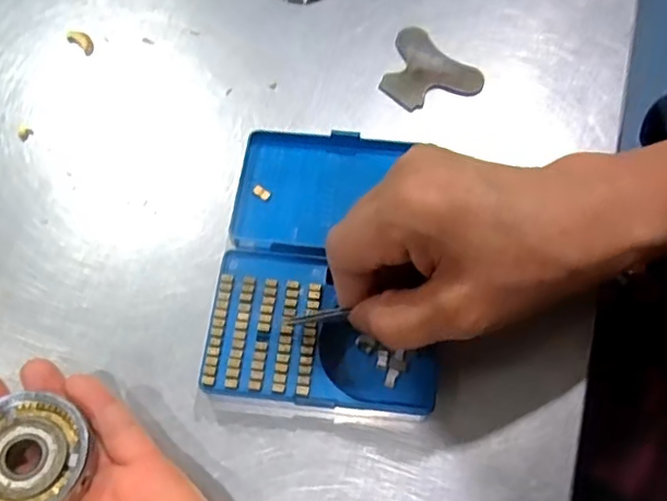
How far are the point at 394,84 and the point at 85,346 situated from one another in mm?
221

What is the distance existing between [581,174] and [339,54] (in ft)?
0.600

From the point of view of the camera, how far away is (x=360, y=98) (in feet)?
1.194

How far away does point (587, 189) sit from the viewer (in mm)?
243

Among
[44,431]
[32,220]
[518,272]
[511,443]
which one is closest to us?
[518,272]

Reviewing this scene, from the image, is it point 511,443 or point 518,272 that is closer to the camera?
point 518,272

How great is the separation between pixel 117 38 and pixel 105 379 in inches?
8.31

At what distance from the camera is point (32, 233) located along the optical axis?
330 millimetres

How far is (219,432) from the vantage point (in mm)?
289

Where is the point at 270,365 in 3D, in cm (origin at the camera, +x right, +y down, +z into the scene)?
(-2.8, 5.1, 27.9)

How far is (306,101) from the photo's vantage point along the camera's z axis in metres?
0.366

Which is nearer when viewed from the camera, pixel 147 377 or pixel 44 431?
pixel 44 431

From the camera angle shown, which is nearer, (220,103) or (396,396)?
(396,396)

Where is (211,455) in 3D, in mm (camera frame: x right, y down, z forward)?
(-55, 92, 284)

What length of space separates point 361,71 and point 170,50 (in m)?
0.116

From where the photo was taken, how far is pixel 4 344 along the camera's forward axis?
302mm

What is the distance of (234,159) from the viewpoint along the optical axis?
0.350 metres

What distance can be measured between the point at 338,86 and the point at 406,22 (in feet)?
0.215

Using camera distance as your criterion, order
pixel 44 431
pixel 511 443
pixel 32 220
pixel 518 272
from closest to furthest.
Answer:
pixel 518 272 < pixel 44 431 < pixel 511 443 < pixel 32 220

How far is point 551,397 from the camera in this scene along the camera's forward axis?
0.295 m

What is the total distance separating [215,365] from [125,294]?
7.1 centimetres

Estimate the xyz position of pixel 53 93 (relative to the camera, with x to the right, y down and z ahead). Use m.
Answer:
(-0.163, -0.091, 0.368)

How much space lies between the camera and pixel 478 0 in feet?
1.306
